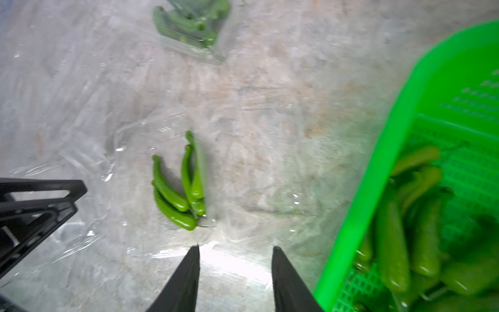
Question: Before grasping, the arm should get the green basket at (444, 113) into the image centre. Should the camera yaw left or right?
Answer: right

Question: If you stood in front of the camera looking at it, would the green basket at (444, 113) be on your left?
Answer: yes

